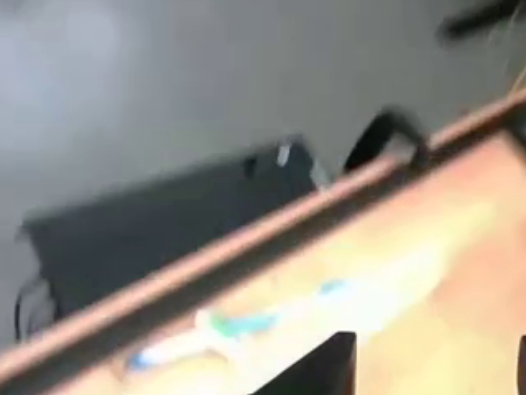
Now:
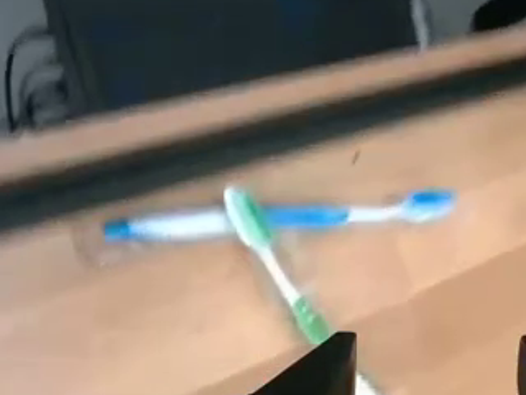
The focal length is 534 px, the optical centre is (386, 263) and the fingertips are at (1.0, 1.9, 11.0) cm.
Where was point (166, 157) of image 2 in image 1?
[159, 303]
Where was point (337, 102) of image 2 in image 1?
[270, 239]
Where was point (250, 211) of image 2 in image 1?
[217, 322]
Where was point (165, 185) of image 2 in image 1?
[161, 322]
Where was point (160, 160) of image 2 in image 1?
[155, 306]
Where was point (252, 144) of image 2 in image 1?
[213, 281]
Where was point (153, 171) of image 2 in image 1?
[150, 317]
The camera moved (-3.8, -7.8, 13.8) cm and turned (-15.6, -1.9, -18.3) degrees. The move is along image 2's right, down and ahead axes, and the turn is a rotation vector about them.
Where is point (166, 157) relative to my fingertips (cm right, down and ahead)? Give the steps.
Match in image 1: (159, 303)
Lens distortion: small
With the camera's turn undone = (159, 303) rotated by (15.6, 1.9, 18.3) degrees = (194, 86)
Disparity in y = 86 - 157 = -71 px
Pixels from centre = 86 - 263 = -177 px
Depth = (focal length * move down - pixels from centre * move ahead) / disparity = (534 * (-7.8) - (-177) * 13.8) / (-71) = (-4165.2 - (-2442.6)) / (-71) = -1722.6 / (-71) = 24.3 cm
Right of the camera = (x - centre x) * depth / focal length = (166 - 386) * 24.3 / 534 = -10.0 cm
Down from the camera = (y - centre y) * depth / focal length = (157 - 263) * 24.3 / 534 = -4.8 cm
From the fingertips = (right, down, depth) - fingertips = (-10.0, -4.8, 24.3) - (1.0, 1.9, 11.0) = (-11.0, -6.7, 13.3) cm
Is that point where the fingertips would close? no
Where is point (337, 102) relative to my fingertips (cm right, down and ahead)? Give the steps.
Match in image 1: (270, 239)
Lens distortion: small
With the camera's turn undone = (270, 239) rotated by (15.6, 1.9, 18.3) degrees = (320, 56)
Disparity in y = 56 - 102 = -46 px
Pixels from centre = 56 - 263 = -207 px
Depth = (focal length * move down - pixels from centre * move ahead) / disparity = (534 * (-7.8) - (-207) * 13.8) / (-46) = (-4165.2 - (-2856.6)) / (-46) = -1308.6 / (-46) = 28.4 cm
Right of the camera = (x - centre x) * depth / focal length = (337 - 386) * 28.4 / 534 = -2.6 cm
Down from the camera = (y - centre y) * depth / focal length = (102 - 263) * 28.4 / 534 = -8.6 cm
From the fingertips = (right, down, depth) - fingertips = (-2.6, -8.6, 28.4) - (1.0, 1.9, 11.0) = (-3.6, -10.5, 17.4) cm
Is that point where the fingertips would close? no
